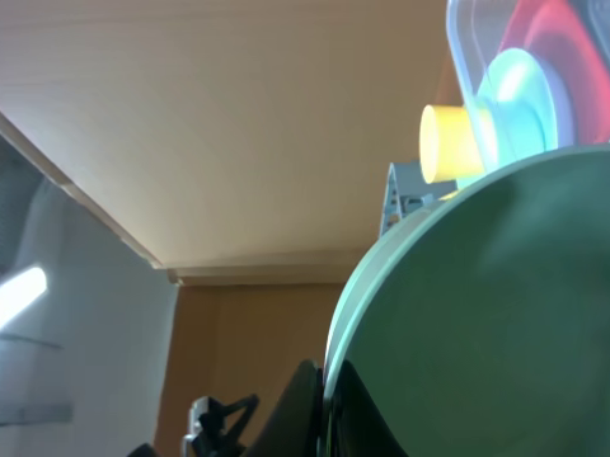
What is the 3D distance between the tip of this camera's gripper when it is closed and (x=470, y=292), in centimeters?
5.9

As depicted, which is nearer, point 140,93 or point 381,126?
point 140,93

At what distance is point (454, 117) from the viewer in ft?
1.174

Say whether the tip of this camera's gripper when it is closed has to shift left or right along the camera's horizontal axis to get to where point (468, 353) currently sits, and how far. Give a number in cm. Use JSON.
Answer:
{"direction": "right", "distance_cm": 5.0}

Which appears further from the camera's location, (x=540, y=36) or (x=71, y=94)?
(x=71, y=94)

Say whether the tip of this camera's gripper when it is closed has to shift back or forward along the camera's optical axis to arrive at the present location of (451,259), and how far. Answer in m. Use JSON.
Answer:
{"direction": "forward", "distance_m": 0.024}

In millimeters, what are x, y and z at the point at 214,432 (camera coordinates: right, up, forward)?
(-109, -248, 505)

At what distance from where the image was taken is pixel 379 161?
0.848 metres

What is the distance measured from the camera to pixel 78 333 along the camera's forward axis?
2.324 meters

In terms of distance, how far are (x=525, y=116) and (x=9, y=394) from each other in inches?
107.38

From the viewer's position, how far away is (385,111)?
0.726 m

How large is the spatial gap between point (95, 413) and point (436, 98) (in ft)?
7.551

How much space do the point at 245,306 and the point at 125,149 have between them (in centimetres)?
65.0

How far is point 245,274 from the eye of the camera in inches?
50.59

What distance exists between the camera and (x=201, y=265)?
124.0cm

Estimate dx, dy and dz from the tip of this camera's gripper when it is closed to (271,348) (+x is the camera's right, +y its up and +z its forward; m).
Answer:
(-0.101, -0.318, 1.121)

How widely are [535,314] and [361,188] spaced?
80.4 cm

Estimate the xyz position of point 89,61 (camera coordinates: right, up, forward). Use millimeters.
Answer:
(-312, 243, 611)

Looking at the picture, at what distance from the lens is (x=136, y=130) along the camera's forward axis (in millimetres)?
734

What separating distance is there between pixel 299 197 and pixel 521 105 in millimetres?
644

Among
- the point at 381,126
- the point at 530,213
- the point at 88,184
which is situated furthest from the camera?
the point at 88,184

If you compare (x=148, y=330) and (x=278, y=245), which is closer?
(x=278, y=245)

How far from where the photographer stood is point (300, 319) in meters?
1.246

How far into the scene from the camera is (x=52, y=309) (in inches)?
93.29

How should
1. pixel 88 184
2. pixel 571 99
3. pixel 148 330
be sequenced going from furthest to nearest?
pixel 148 330, pixel 88 184, pixel 571 99

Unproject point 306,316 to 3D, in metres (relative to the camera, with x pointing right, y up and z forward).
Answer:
(0.008, -0.267, 1.249)

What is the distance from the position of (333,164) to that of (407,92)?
0.220 metres
